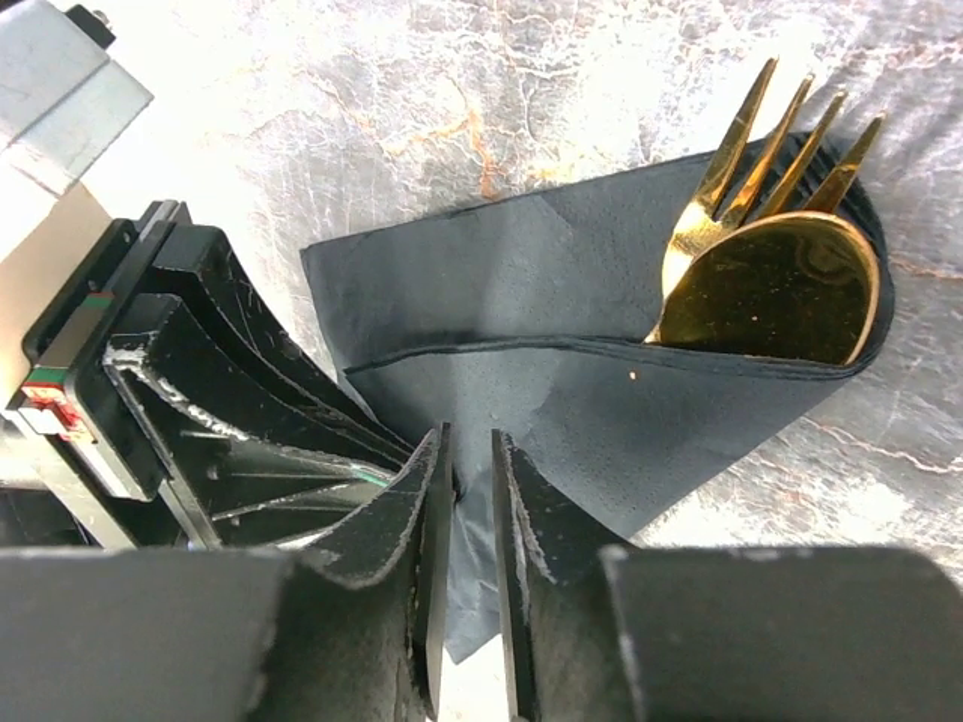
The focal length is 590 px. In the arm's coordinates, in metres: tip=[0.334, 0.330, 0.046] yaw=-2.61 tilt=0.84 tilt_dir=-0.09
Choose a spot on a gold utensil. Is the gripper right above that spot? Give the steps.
Gold utensil: at (744, 289)
Where the gripper would land: (545, 401)
Offset right in the image ≈ 0.052 m
Offset up in the image ≈ 0.046 m
Image right, in the arm's axes = (cos(yaw), sin(yaw)) = (cos(-2.61), sin(-2.61)) = (-0.862, -0.507)
Image up, in the arm's axes = (-sin(yaw), cos(yaw)) = (0.507, -0.862)
Move = offset right · image right + offset up · image up = 0.052 · (-0.862, -0.507) + 0.046 · (0.507, -0.862) = (-0.022, -0.066) m
Target = tip + move = (0.334, 0.330) + (-0.022, -0.066) = (0.312, 0.264) m
Distance to move = √((-0.022)² + (-0.066)²) = 0.070 m
Lined up (within 0.02 m)? 0.070 ≥ 0.02, so no
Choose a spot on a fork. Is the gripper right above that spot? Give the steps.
Fork: at (700, 229)
Where the gripper would land: (545, 401)
Offset right in the image ≈ 0.040 m
Offset up in the image ≈ 0.056 m
Image right, in the arm's axes = (cos(yaw), sin(yaw)) = (cos(-2.61), sin(-2.61)) = (-0.862, -0.507)
Image up, in the arm's axes = (-sin(yaw), cos(yaw)) = (0.507, -0.862)
Move = offset right · image right + offset up · image up = 0.040 · (-0.862, -0.507) + 0.056 · (0.507, -0.862) = (-0.006, -0.069) m
Target = tip + move = (0.334, 0.330) + (-0.006, -0.069) = (0.328, 0.261) m
Distance to move = √((-0.006)² + (-0.069)²) = 0.069 m
Lined up (within 0.02 m)? 0.069 ≥ 0.02, so no
